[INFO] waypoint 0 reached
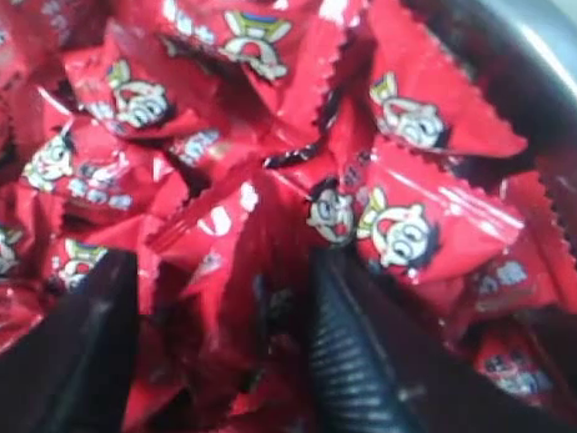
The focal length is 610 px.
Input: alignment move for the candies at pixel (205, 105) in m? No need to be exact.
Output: Left: 0.00 metres, up: 0.03 metres
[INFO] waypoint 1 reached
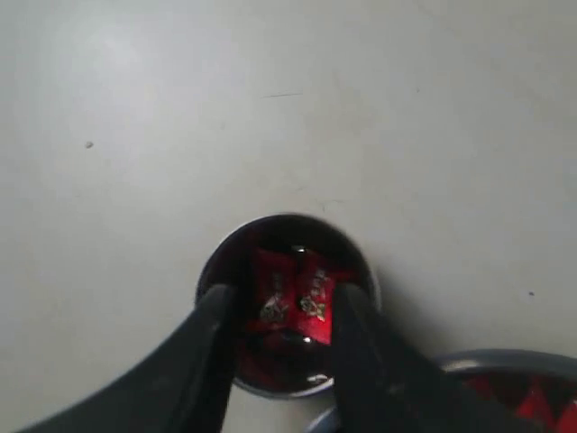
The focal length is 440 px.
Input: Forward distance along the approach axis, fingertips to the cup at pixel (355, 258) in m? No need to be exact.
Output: 0.05 metres
